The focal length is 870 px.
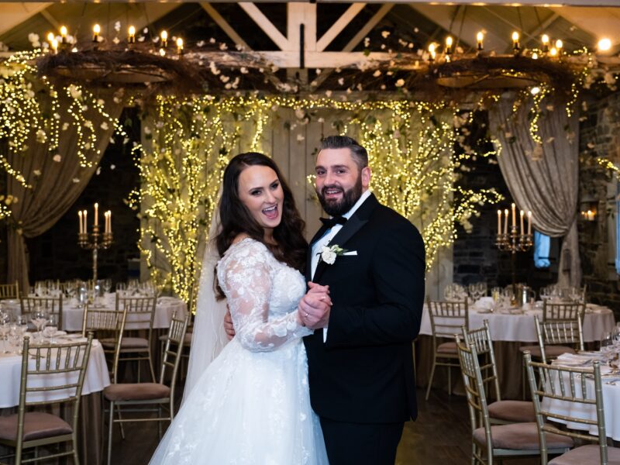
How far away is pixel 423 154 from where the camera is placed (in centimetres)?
1063

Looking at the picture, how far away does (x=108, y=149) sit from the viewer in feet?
48.6

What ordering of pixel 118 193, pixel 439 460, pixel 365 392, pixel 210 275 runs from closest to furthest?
pixel 365 392 → pixel 210 275 → pixel 439 460 → pixel 118 193

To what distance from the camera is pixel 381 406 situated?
9.78 feet

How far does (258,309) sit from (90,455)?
2956mm

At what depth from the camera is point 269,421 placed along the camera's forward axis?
3.21 m

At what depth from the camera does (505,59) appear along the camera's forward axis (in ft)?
26.2

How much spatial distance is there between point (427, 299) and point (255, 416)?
17.9ft

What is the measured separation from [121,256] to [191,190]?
4.81 meters

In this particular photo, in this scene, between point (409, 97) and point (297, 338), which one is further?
point (409, 97)

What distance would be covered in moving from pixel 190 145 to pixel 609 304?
528cm

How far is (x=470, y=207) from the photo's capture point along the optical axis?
1061 centimetres

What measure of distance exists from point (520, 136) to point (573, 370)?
710 centimetres

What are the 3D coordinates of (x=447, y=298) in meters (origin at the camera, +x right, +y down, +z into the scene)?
(1.46, 0.70, 9.28)

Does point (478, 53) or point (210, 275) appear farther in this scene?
point (478, 53)

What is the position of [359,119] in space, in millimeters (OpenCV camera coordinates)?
(589, -1351, 10437)

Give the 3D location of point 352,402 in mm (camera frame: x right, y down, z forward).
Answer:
(145, 582, 2982)

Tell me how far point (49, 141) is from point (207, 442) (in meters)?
8.03

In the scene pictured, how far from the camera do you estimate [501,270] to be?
46.6 ft

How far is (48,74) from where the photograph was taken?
8.24m

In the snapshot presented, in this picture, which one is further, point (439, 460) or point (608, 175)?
point (608, 175)

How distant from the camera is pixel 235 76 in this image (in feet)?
37.4

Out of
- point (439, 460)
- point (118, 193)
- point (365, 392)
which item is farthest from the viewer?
point (118, 193)
